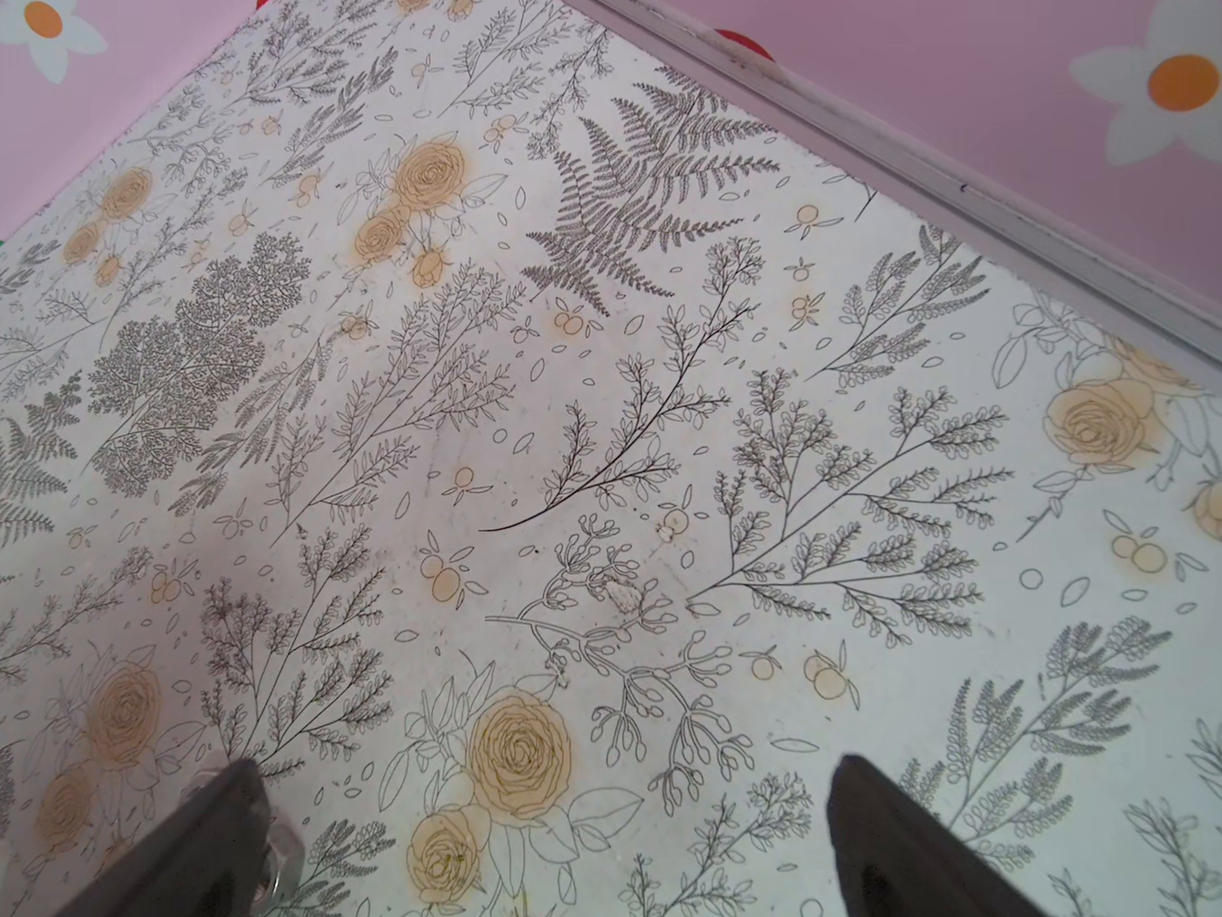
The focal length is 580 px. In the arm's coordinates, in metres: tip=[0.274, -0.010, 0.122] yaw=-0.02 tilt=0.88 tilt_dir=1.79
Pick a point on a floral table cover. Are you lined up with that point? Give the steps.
Floral table cover: at (468, 450)
Going straight down, the gripper lands at: (640, 757)
Gap right in the picture ≈ -0.068 m
Gap up in the picture ≈ 0.112 m
Picture right, in the arm's axes = (cos(yaw), sin(yaw)) = (cos(-0.02), sin(-0.02)) = (1.000, -0.020)
Picture up, in the arm's axes = (-sin(yaw), cos(yaw)) = (0.020, 1.000)
Move = gap right × picture right + gap up × picture up = -0.068 × (1.000, -0.020) + 0.112 × (0.020, 1.000) = (-0.066, 0.113) m
New position = tip + move = (0.274, -0.010) + (-0.066, 0.113) = (0.208, 0.103) m
Distance to move = √((-0.066)² + 0.113²) = 0.131 m
Lined up (within 0.02 m)? 0.131 ≥ 0.02, so no
